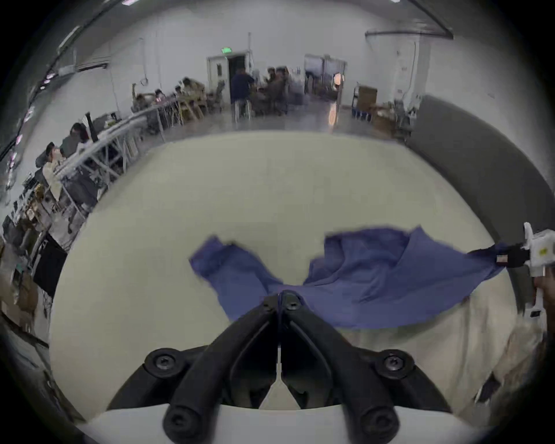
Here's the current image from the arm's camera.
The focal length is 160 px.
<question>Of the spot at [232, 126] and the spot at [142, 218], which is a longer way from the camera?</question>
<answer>spot at [232, 126]</answer>
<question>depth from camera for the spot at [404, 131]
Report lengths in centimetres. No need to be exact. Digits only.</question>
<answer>278</answer>
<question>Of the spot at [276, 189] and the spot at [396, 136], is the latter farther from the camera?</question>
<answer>Yes.</answer>
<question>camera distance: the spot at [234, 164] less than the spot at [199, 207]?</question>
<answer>No.</answer>
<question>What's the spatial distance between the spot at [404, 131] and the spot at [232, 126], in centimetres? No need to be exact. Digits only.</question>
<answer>389</answer>
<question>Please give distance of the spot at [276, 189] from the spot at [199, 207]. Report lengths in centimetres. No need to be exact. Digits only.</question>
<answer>22</answer>
